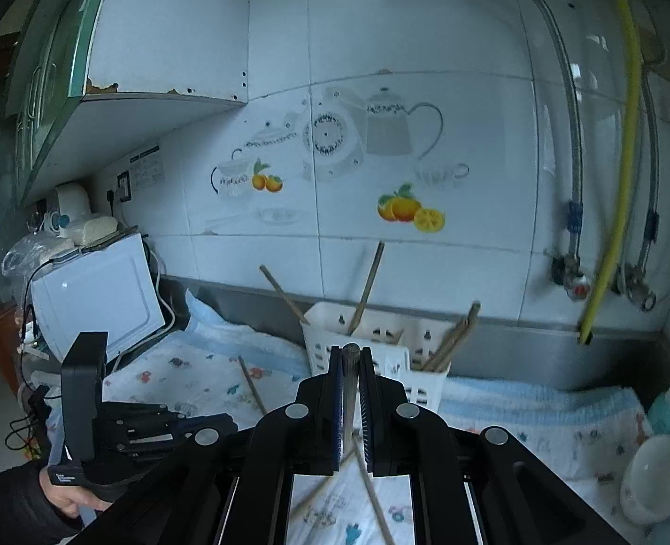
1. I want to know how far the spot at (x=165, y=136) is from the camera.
Approximately 534 millimetres.
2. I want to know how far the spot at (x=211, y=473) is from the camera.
Approximately 54 millimetres.
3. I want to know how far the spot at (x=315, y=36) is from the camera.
Approximately 346 millimetres.
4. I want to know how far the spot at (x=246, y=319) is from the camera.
Approximately 577 millimetres.
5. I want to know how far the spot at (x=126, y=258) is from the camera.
Approximately 527 millimetres.
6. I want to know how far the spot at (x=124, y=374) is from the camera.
Approximately 457 millimetres.
